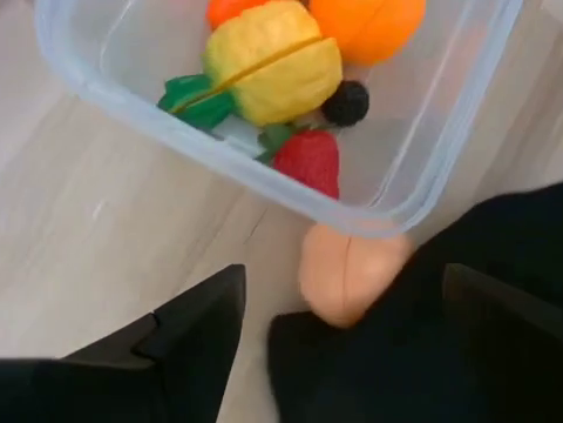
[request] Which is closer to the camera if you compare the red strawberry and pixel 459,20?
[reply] The red strawberry
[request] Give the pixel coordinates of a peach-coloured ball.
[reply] 343,276
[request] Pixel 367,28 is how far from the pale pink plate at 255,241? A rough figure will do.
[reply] No pale pink plate in view
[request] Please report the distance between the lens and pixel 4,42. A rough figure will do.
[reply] 181 millimetres
